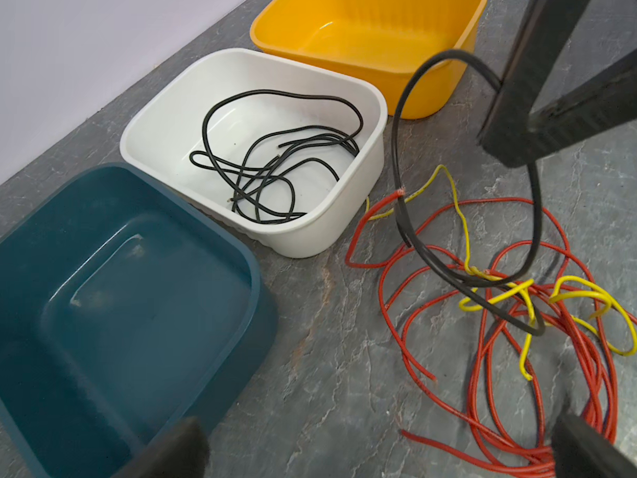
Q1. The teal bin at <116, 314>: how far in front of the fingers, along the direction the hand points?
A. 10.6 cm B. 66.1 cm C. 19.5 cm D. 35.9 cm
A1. C.

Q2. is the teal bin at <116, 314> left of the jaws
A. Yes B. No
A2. A.

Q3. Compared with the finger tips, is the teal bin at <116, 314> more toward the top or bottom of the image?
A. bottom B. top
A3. B.

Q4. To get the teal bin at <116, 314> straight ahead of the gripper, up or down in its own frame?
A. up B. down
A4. B.

